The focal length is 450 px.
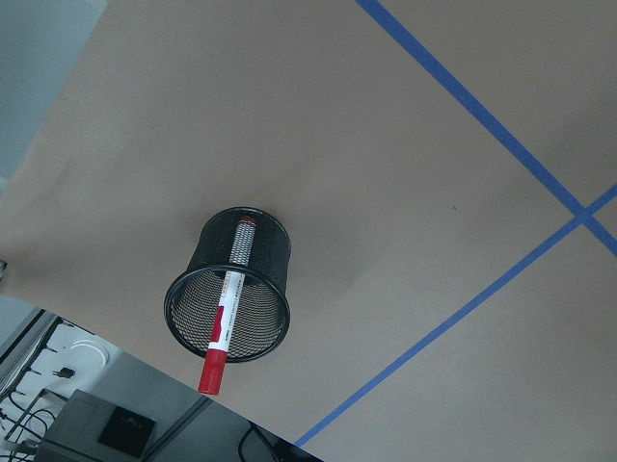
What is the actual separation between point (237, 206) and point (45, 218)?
0.174 metres

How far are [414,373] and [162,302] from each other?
27.5 centimetres

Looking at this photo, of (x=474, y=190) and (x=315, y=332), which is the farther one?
(x=315, y=332)

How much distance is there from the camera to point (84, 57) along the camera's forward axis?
0.336 metres

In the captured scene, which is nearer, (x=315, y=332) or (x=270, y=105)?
(x=270, y=105)

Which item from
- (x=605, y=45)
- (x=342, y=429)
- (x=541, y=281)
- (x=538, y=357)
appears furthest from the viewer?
(x=342, y=429)

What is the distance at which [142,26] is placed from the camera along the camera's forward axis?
0.325 meters

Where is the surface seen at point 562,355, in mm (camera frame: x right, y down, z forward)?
(265, 128, 466)

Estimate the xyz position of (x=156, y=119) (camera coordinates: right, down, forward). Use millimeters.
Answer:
(-121, -91, 357)

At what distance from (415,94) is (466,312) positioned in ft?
0.730

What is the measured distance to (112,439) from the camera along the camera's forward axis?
1.446m

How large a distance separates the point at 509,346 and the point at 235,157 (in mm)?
336

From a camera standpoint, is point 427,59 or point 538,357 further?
point 538,357

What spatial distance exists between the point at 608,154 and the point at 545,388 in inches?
10.48

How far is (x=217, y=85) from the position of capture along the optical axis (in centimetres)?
34.4

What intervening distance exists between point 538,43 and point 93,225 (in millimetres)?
393

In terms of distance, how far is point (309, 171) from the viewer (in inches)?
14.82

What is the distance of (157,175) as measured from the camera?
0.380 metres

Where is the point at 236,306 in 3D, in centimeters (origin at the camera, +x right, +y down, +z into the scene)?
(-5.7, 5.8, 35.4)

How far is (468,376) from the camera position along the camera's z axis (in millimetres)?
483

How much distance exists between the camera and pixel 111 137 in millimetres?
365

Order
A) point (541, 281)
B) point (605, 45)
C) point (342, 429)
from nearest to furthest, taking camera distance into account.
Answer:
1. point (605, 45)
2. point (541, 281)
3. point (342, 429)

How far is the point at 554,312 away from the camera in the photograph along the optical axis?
440 mm
